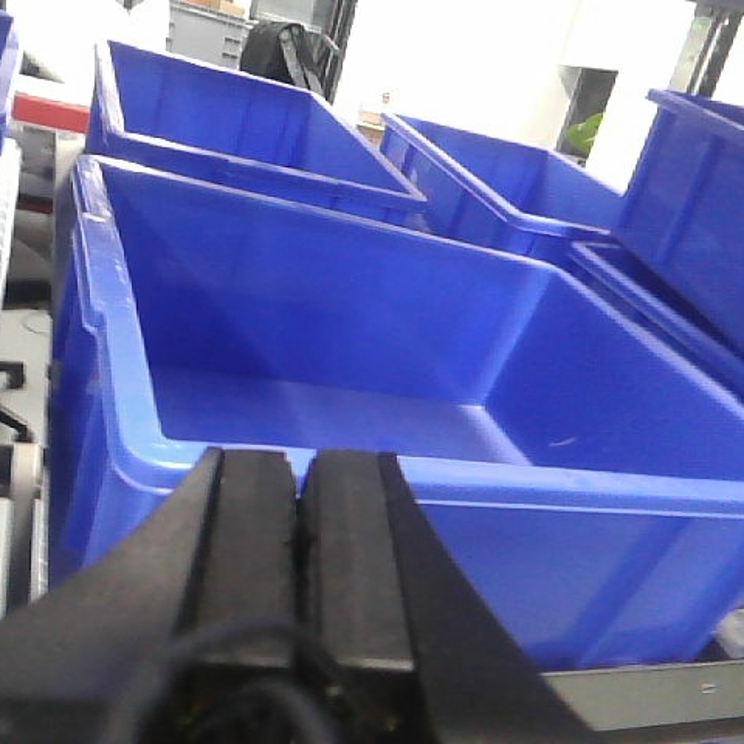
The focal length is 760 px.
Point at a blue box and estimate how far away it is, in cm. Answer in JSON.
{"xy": [168, 112], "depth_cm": 115.8}
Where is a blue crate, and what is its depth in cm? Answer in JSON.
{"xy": [605, 492], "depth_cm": 39.9}
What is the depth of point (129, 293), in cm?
41.6
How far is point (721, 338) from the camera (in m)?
0.756
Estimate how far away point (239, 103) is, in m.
1.169
